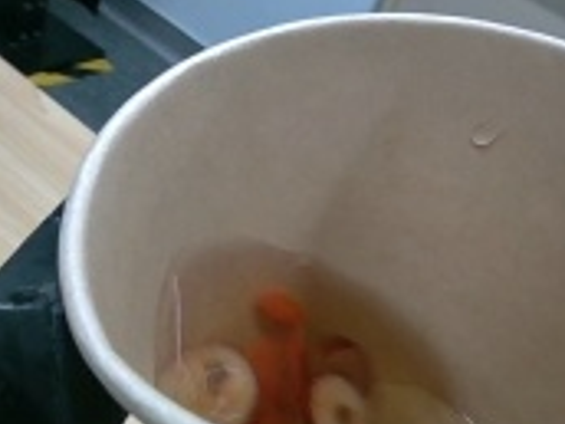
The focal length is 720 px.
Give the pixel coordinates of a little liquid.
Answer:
[287, 376]

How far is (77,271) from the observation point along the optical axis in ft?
0.23

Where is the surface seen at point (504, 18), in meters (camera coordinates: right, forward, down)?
(0.437, 1.359, -0.381)

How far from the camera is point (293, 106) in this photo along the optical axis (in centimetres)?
11.0

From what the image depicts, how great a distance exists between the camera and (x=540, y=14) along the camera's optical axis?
1.31m

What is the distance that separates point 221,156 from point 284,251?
3.1cm

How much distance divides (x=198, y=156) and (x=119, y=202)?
1.7 cm

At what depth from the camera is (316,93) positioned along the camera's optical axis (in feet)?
0.36

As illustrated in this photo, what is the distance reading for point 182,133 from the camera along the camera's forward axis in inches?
3.73

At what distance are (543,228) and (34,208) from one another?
1.405ft

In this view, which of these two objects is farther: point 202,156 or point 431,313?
point 431,313

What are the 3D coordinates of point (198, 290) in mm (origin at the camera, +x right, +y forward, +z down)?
(-13, 112, 12)

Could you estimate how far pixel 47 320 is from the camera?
0.07 meters

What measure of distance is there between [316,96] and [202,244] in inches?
1.14

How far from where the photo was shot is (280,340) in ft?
0.44

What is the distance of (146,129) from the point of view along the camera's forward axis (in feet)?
0.29

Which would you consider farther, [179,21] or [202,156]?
[179,21]

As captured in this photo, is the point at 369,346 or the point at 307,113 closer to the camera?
the point at 307,113
